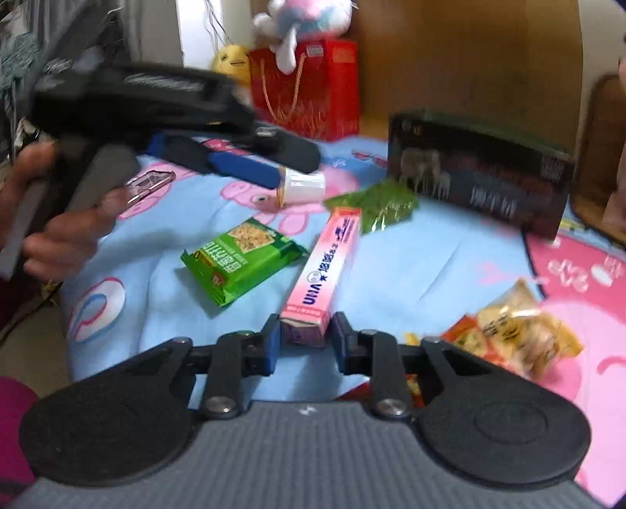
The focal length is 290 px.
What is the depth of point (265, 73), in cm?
49.8
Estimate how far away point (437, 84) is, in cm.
39.7
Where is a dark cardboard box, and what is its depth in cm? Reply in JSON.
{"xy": [516, 179], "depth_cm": 21.0}
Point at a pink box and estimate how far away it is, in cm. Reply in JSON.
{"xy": [307, 311], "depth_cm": 13.6}
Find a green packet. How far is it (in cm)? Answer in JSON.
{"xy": [253, 251], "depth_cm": 19.6}
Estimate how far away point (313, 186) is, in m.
0.28
